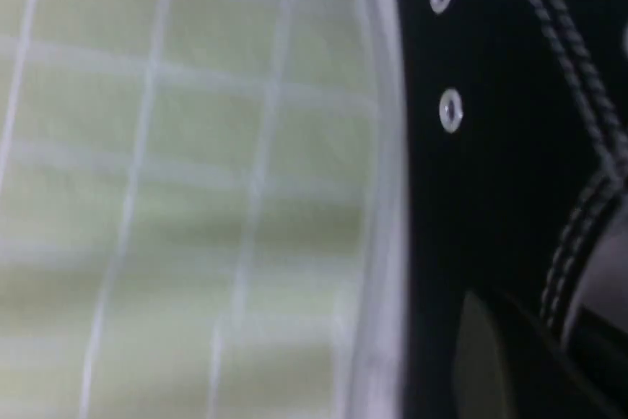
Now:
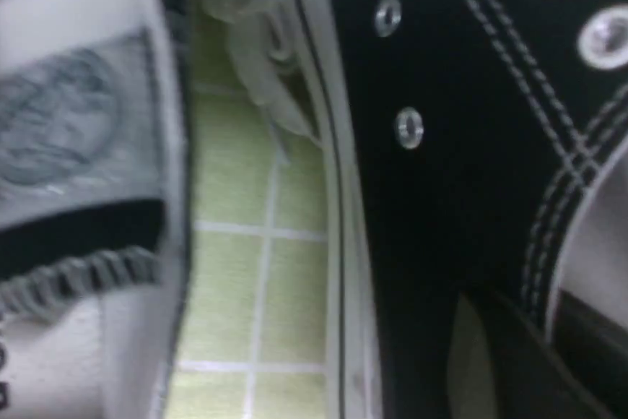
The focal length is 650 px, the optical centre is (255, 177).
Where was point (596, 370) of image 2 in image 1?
on the gripper
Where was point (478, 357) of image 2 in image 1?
on the gripper
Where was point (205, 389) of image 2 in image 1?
out of view
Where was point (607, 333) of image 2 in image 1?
on the gripper
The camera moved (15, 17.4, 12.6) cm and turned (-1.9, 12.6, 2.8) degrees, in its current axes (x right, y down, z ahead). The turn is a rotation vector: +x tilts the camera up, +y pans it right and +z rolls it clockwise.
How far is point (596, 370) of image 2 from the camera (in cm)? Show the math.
In image 1: it moves with the camera, so can't triangulate
Depth ≈ 9.0 cm
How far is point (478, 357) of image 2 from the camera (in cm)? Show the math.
In image 1: it moves with the camera, so can't triangulate
Depth ≈ 9.8 cm
